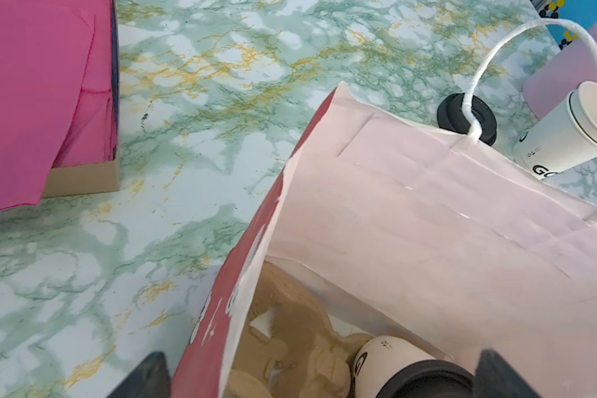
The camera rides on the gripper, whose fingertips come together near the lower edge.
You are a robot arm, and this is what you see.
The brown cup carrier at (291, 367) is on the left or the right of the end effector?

left

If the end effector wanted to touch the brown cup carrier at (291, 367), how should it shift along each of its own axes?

left 2.1cm / down 20.5cm / forward 14.7cm

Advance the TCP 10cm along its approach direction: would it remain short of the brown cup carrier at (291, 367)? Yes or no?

yes

